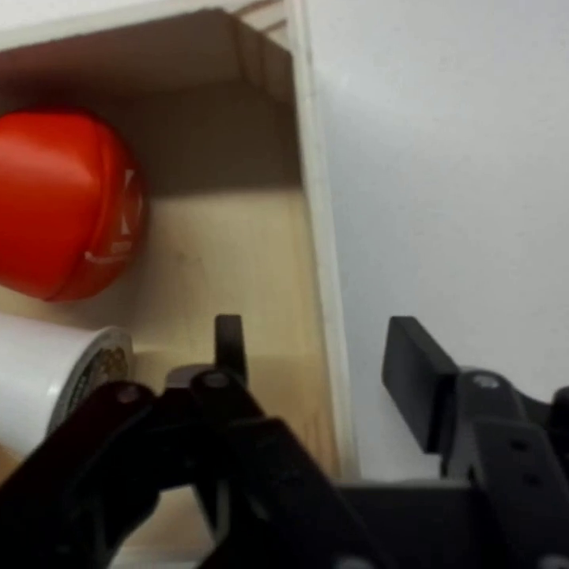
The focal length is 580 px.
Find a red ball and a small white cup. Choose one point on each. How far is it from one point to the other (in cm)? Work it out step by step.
Red ball: pixel (36, 205), depth: about 15.2 cm
Small white cup: pixel (5, 372), depth: about 16.0 cm
Difference across the image: about 4.6 cm
Depth difference = 16.0 - 15.2 = 0.8 cm
Total distance = sqrt(difference across the image^2 + depth difference^2) = sqrt(4.6^2 + 0.8^2) = 4.7 cm
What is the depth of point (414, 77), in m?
0.179
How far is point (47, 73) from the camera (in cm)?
15.6
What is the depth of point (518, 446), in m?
0.095
